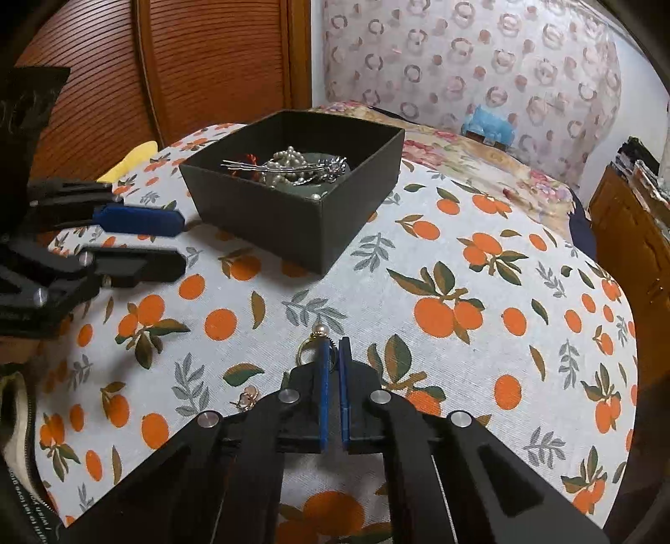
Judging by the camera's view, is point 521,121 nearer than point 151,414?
No

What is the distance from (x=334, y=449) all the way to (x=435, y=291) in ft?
0.35

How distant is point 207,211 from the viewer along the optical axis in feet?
0.59

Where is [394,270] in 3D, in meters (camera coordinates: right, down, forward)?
(0.039, -0.008, 0.163)

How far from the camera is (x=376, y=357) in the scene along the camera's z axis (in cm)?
12.9

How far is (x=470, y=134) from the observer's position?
138.4 centimetres

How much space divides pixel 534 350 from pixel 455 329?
0.06m

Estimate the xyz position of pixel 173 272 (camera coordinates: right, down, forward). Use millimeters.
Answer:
(-76, -5, 106)

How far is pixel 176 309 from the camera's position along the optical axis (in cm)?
14.7

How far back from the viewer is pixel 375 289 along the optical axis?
0.507 ft

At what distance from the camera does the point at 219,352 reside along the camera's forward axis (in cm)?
13.1

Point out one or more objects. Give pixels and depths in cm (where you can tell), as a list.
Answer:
- gold ring [312, 345]
- small gold earring [247, 397]: 11.6 cm
- slatted wooden door [167, 62]

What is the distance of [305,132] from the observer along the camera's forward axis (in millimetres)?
220

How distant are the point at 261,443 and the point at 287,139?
26.1cm

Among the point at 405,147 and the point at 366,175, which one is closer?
the point at 366,175

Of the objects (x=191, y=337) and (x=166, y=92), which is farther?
(x=166, y=92)

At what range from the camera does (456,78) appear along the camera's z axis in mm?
1239

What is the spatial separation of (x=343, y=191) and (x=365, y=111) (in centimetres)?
133.7
